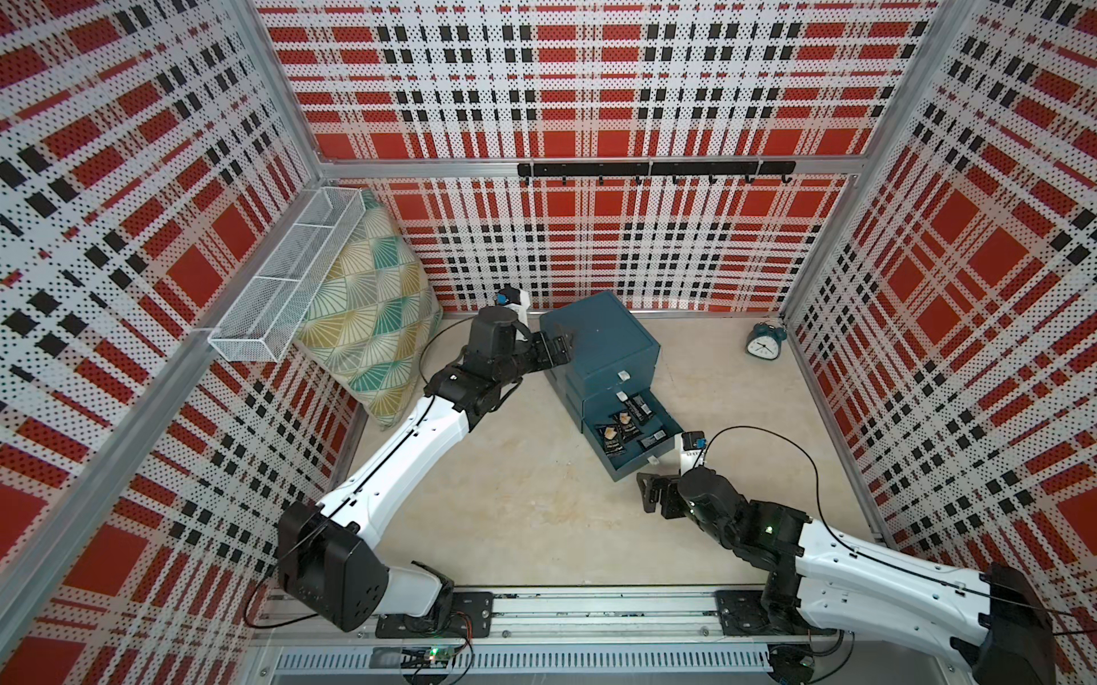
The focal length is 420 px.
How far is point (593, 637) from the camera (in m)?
0.735
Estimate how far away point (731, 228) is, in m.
1.074
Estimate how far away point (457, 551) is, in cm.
83.4
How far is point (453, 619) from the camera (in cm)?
74.4
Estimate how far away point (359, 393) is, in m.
0.934
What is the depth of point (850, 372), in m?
1.011
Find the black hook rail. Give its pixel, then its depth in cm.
(712, 169), 90.3 cm
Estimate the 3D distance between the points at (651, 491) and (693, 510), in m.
0.114
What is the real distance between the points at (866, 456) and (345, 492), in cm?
105.3
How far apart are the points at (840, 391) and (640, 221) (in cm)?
65.9
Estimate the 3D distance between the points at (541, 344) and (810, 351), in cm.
88.4
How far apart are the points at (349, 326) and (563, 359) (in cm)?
45.4
